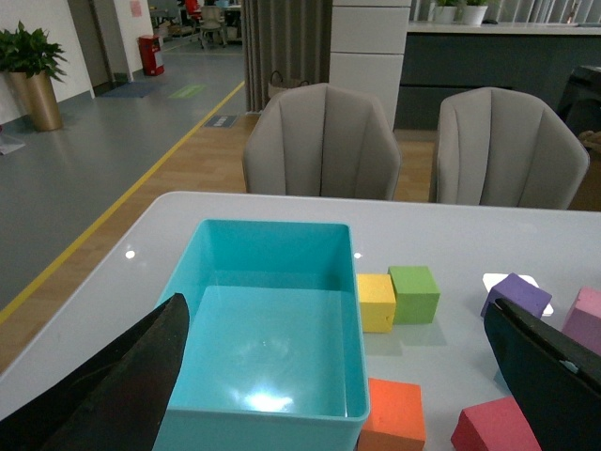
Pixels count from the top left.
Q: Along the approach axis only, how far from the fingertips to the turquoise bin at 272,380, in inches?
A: about 9.4 inches
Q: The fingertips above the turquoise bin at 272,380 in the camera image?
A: yes
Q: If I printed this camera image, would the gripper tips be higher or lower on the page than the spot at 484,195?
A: lower
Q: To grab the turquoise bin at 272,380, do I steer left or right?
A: left
